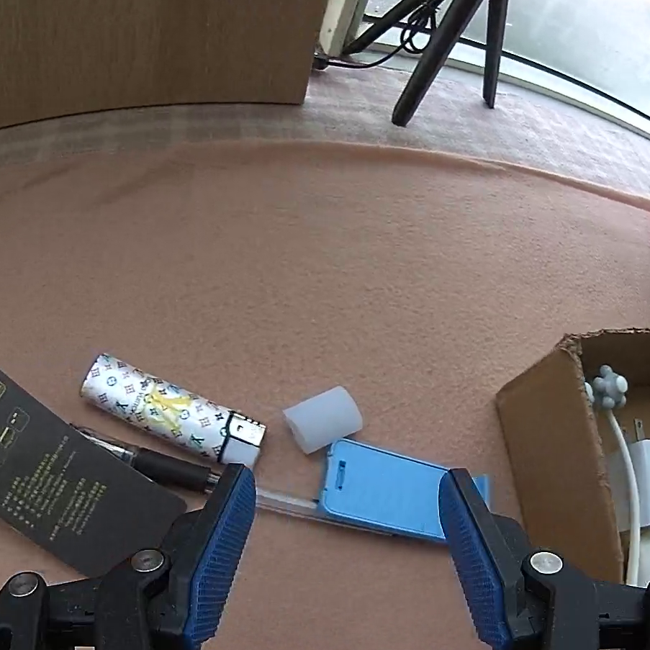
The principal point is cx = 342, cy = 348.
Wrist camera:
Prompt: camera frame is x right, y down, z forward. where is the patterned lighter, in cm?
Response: (-8.6, 1.7, 16.9)

